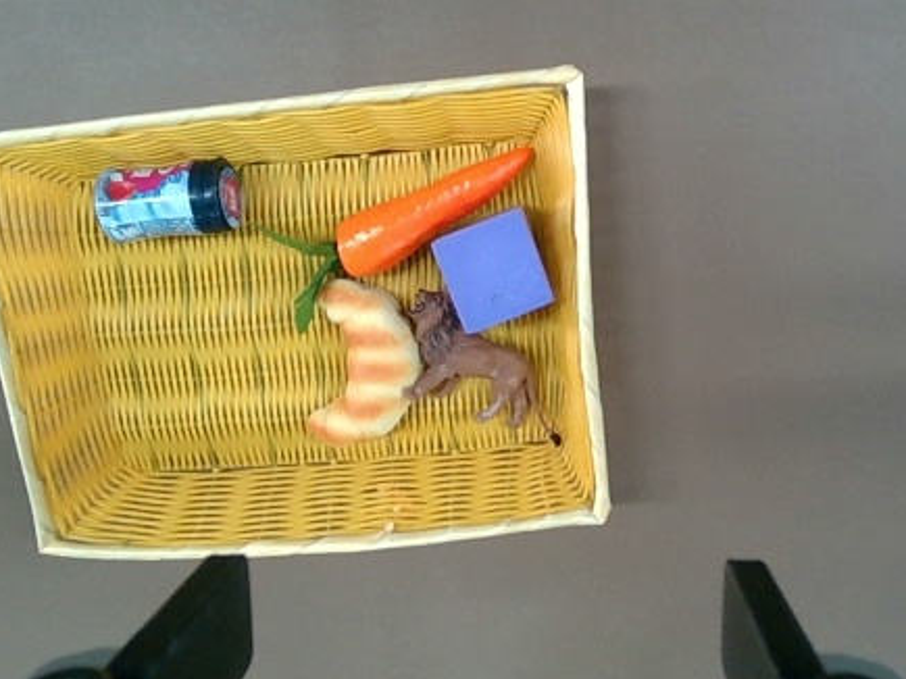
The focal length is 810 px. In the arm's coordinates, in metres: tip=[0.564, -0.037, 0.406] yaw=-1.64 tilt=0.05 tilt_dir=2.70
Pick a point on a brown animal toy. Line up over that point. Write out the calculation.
Brown animal toy: at (457, 355)
Where the gripper would land: (535, 291)
Error right in the image ≈ -0.053 m
Error up in the image ≈ -0.047 m
Image right, in the arm's axes = (cos(yaw), sin(yaw)) = (cos(-1.64), sin(-1.64)) = (-0.069, -0.998)
Image up, in the arm's axes = (-sin(yaw), cos(yaw)) = (0.998, -0.069)
Move = error right * image right + error up * image up = -0.053 * (-0.069, -0.998) + (-0.047) * (0.998, -0.069) = (-0.043, 0.056) m
Goal = tip + move = (0.564, -0.037) + (-0.043, 0.056) = (0.521, 0.019) m
Length of the move = sqrt((-0.043)^2 + 0.056^2) = 0.071 m
Already lined up (within 0.02 m)? 0.071 >= 0.02, so no
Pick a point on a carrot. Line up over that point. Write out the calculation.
Carrot: at (388, 230)
Where the gripper would land: (535, 291)
Error right in the image ≈ -0.095 m
Error up in the image ≈ 0.038 m
Image right, in the arm's axes = (cos(yaw), sin(yaw)) = (cos(-1.64), sin(-1.64)) = (-0.069, -0.998)
Image up, in the arm's axes = (-sin(yaw), cos(yaw)) = (0.998, -0.069)
Move = error right * image right + error up * image up = -0.095 * (-0.069, -0.998) + 0.038 * (0.998, -0.069) = (0.044, 0.092) m
Goal = tip + move = (0.564, -0.037) + (0.044, 0.092) = (0.608, 0.055) m
Length of the move = sqrt(0.044^2 + 0.092^2) = 0.102 m
Already lined up (within 0.02 m)? 0.102 >= 0.02, so no
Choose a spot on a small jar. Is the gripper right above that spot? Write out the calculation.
Small jar: at (184, 198)
Where the gripper would land: (535, 291)
Error right in the image ≈ -0.219 m
Error up in the image ≈ 0.060 m
Image right, in the arm's axes = (cos(yaw), sin(yaw)) = (cos(-1.64), sin(-1.64)) = (-0.069, -0.998)
Image up, in the arm's axes = (-sin(yaw), cos(yaw)) = (0.998, -0.069)
Move = error right * image right + error up * image up = -0.219 * (-0.069, -0.998) + 0.060 * (0.998, -0.069) = (0.075, 0.214) m
Goal = tip + move = (0.564, -0.037) + (0.075, 0.214) = (0.639, 0.177) m
Length of the move = sqrt(0.075^2 + 0.214^2) = 0.227 m
Lined up (within 0.02 m)? 0.227 >= 0.02, so no
